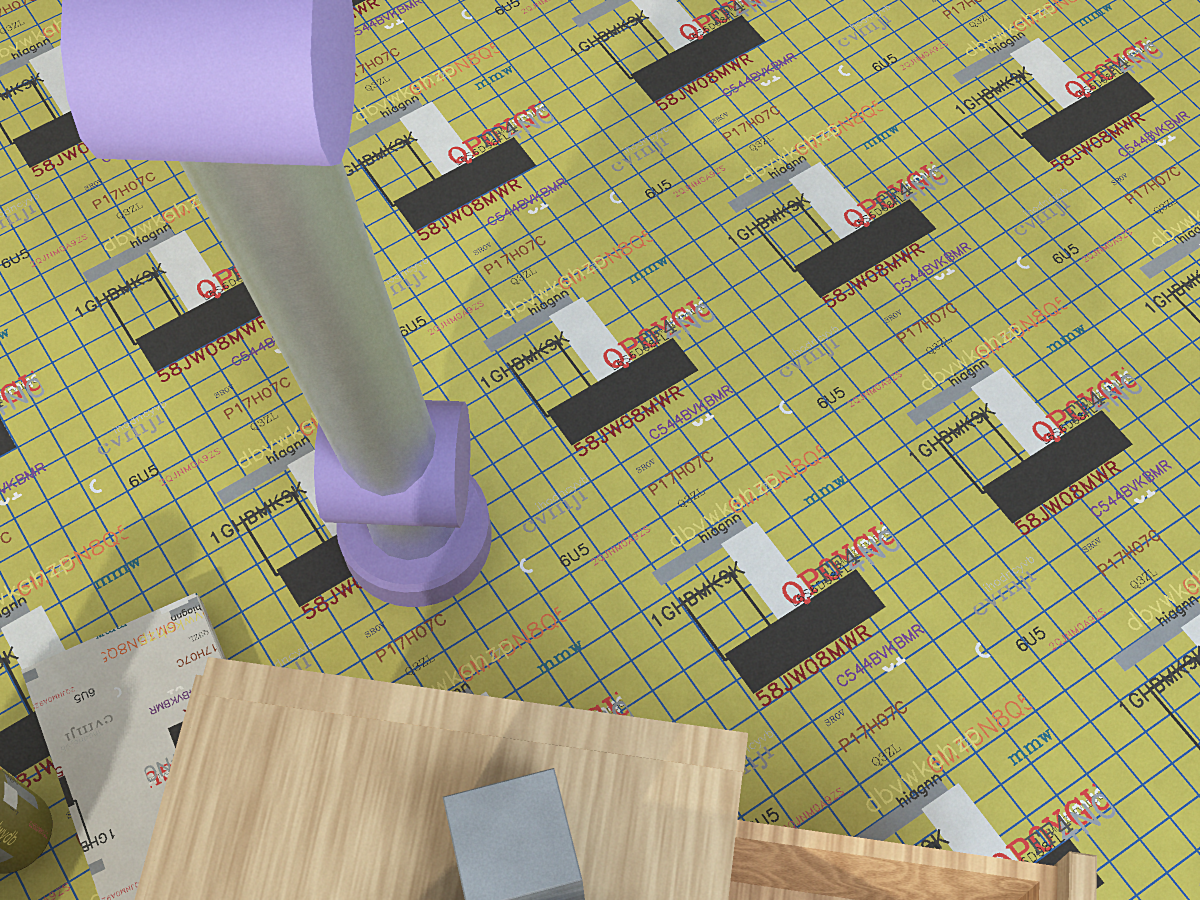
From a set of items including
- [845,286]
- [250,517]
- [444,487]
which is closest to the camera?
[444,487]

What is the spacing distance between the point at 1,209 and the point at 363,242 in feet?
2.090

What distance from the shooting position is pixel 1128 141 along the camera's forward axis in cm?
123.8

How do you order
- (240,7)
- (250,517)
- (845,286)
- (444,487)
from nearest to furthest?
(240,7)
(444,487)
(250,517)
(845,286)

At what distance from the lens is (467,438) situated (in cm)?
100.8

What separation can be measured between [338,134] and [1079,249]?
76.3cm

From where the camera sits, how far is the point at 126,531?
43.49 inches

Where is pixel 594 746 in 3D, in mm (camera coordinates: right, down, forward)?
(-2, 133, 718)

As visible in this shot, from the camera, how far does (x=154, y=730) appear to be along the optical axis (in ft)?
3.354

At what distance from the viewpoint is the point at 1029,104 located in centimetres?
125.5

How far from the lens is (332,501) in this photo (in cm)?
96.1

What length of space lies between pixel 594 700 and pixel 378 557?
0.557 ft

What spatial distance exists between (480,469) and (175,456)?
216 mm

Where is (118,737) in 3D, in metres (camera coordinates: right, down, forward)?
(-0.306, 0.183, 1.021)

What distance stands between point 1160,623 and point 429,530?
0.486 meters

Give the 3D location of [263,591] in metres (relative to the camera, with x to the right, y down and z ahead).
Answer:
(-0.227, 0.096, 1.083)

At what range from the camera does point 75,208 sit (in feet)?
4.021

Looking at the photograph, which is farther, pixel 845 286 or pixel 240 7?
pixel 845 286

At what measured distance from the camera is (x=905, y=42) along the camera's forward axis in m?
1.285

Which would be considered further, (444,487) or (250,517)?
(250,517)

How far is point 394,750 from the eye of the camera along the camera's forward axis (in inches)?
28.33

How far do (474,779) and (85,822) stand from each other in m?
0.397

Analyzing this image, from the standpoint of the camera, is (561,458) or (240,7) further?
(561,458)
